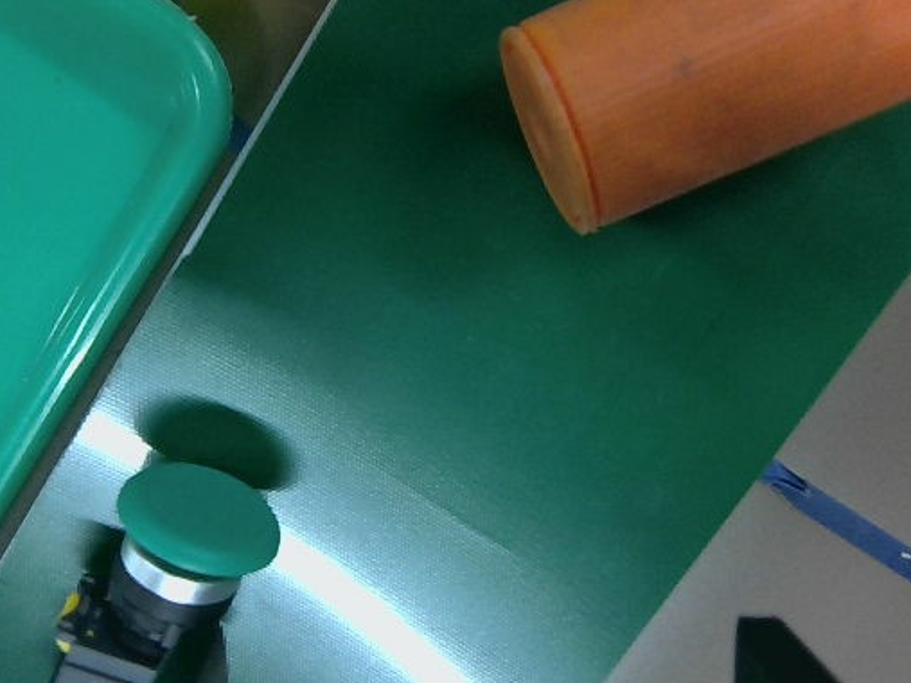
Q: Suppose the image is mirrored so that its left and right trade places. Is the loose green button at (185, 565) then on the right or left side?
A: Right.
Q: For an arm entering from the left edge of the camera's view, which of the orange cylinder at (734, 70) or the loose green button at (185, 565) is first in line?
A: The loose green button.
